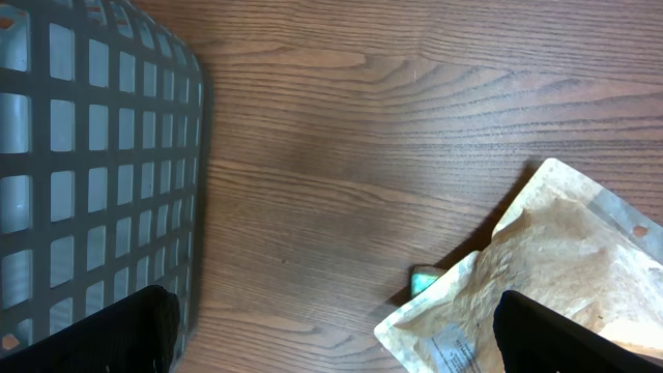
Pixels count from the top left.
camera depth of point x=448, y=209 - 0.322 meters
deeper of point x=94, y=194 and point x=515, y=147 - point x=515, y=147
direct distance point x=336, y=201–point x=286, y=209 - 0.054 meters
